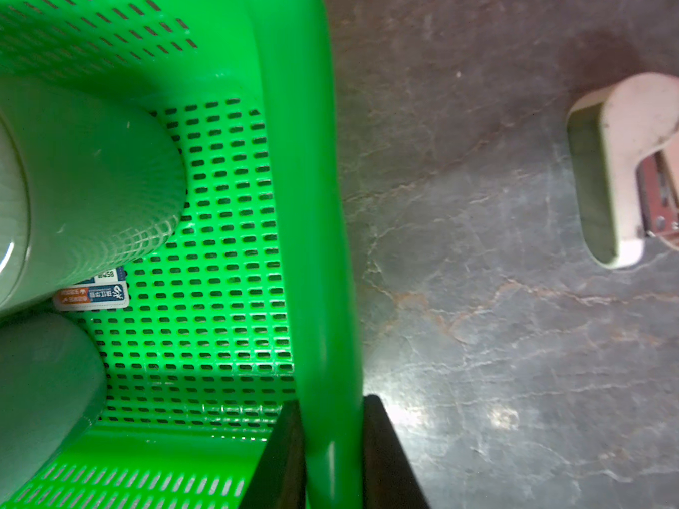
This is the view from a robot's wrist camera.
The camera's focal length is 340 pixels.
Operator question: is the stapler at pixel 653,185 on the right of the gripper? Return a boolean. true
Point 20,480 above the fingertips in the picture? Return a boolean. false
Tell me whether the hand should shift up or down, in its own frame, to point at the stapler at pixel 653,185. up
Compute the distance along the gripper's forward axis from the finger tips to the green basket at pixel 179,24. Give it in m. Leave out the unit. 0.083
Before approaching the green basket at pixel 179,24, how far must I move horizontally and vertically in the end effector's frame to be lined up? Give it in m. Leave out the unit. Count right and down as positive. -0.058, -0.095
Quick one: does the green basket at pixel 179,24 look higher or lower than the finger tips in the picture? higher
